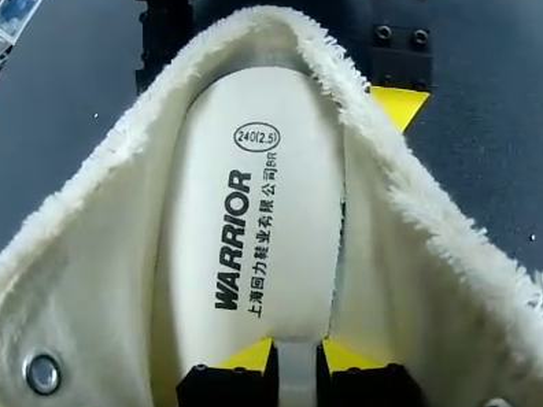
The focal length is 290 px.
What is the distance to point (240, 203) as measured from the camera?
0.353 ft

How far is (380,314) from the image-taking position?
0.270 ft

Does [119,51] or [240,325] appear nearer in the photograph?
[240,325]

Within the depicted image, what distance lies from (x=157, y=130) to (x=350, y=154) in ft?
0.21

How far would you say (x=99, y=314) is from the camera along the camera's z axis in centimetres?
6.4

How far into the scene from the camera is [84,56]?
0.17m

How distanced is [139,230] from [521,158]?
0.558 ft

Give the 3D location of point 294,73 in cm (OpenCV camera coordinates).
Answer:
(0.8, -5.5, 11.2)

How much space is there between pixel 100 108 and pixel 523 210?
0.24m

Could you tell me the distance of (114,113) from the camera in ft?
0.50

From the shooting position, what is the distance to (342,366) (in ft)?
0.25

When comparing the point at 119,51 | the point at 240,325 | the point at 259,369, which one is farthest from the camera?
the point at 119,51

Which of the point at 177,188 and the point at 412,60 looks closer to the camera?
the point at 412,60

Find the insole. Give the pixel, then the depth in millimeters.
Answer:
[255, 232], 106 millimeters

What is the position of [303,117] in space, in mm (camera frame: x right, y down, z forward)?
(12, -34, 109)

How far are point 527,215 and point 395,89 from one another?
92 millimetres

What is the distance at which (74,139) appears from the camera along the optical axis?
157mm

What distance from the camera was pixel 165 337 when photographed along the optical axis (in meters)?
0.10

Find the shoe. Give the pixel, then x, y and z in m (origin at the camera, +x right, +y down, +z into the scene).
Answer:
(62,328), at (-0.050, 0.027, 0.050)
